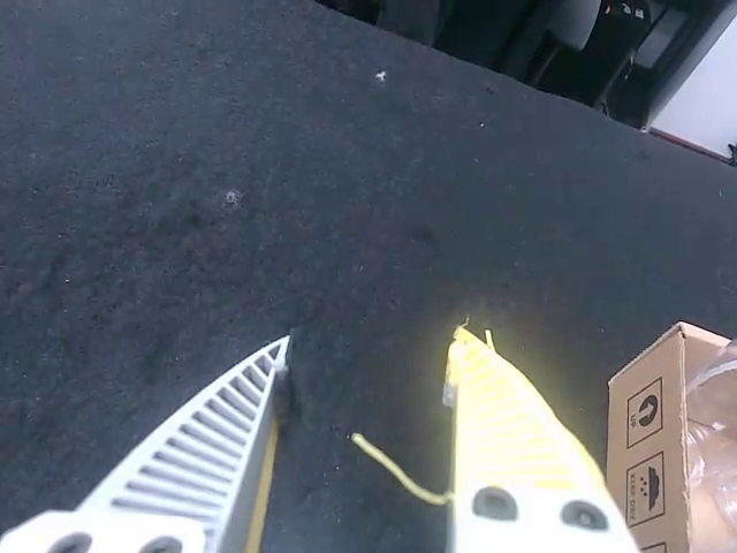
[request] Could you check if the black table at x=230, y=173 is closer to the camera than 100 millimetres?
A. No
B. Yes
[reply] A
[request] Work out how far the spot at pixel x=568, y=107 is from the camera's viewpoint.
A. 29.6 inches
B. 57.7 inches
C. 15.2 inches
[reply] C
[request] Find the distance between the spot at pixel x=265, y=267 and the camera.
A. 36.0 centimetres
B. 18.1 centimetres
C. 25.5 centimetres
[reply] C
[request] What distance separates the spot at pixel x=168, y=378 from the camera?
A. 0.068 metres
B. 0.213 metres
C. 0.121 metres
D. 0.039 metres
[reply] B
